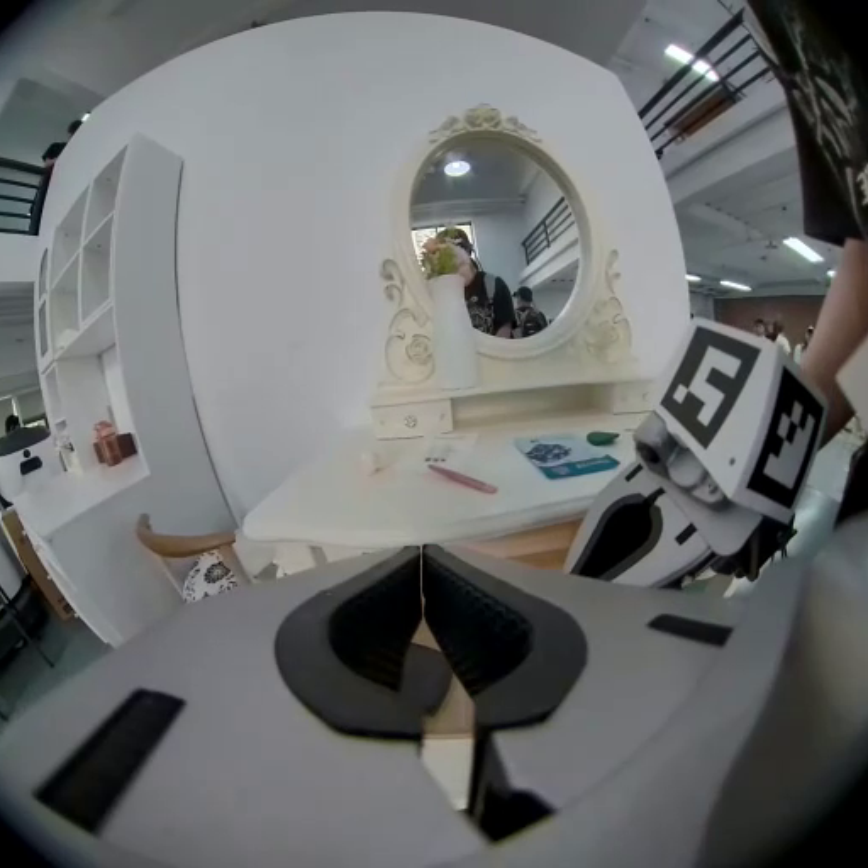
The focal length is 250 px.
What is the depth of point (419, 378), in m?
0.61
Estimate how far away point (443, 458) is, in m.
0.41
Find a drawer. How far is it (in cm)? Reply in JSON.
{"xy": [402, 421], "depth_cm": 53.4}
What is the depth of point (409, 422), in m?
0.53
